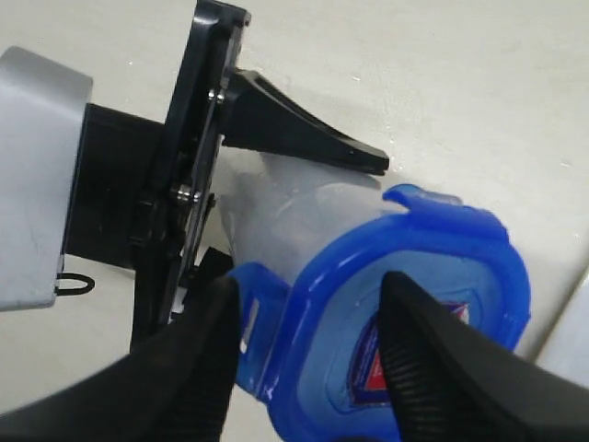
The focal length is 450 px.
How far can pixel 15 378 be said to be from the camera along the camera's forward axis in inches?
13.82

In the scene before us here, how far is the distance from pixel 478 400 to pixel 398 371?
39 mm

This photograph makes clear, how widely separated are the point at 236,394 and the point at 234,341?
219mm

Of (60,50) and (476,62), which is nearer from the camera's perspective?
(476,62)

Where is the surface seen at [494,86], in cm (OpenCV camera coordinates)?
(11.7, -6.9, 26.5)

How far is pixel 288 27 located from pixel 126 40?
0.12m

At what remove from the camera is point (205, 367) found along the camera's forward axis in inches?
3.16

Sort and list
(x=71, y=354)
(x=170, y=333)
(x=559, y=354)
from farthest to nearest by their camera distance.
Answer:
(x=71, y=354) > (x=559, y=354) > (x=170, y=333)

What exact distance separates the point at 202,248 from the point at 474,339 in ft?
0.81

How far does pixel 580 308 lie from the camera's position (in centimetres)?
24.3

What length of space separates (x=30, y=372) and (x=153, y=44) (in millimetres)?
261

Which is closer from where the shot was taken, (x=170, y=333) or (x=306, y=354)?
(x=170, y=333)

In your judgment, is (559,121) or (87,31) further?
(87,31)

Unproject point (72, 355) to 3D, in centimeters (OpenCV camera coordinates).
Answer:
(-16.2, 11.1, 33.6)

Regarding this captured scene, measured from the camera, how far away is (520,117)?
0.26 meters

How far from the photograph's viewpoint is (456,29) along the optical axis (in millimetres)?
272

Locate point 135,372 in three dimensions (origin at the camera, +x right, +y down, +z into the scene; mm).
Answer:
(-24, 26, 70)

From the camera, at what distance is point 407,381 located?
0.09m

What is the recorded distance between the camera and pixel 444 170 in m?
0.27

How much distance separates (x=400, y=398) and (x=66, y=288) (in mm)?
304

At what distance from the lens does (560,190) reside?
25.6cm

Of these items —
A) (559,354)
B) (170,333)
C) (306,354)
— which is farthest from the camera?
(559,354)

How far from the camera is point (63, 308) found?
33.8 cm
